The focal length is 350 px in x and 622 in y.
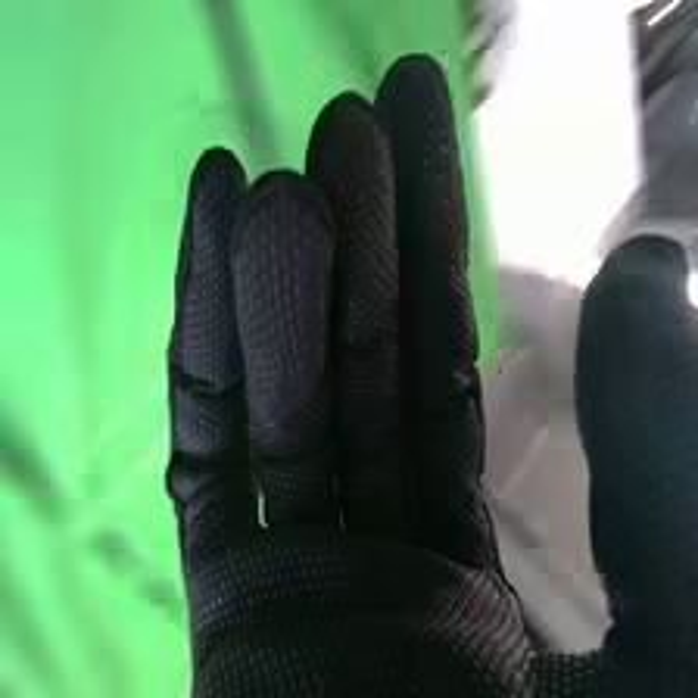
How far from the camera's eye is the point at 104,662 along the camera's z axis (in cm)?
107.7

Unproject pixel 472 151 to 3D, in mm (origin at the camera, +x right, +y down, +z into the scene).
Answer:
(487, -448, 1427)

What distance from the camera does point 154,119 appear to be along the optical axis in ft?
3.19

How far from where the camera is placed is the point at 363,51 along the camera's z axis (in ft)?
3.93

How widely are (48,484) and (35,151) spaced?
1.705 ft

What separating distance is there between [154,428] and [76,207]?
398 mm

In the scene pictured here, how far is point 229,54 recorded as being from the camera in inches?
40.35

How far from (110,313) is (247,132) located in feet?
1.61

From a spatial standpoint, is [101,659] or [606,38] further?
[606,38]

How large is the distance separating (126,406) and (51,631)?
44.1 cm

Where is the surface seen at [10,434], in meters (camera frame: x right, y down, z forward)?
(-0.947, 0.137, 0.969)

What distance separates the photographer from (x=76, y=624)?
1053 millimetres

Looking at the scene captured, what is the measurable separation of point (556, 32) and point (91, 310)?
7.966 ft

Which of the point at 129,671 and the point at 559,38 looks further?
the point at 559,38

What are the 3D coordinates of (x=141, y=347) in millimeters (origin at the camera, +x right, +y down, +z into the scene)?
(-619, 1, 1028)

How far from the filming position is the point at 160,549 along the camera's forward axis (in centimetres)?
109.5

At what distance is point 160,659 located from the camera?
111.7cm

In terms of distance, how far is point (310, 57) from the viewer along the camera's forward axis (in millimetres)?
1125

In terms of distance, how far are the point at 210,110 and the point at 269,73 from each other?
0.19 metres

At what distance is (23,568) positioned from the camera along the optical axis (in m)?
1.01

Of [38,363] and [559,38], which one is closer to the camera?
[38,363]
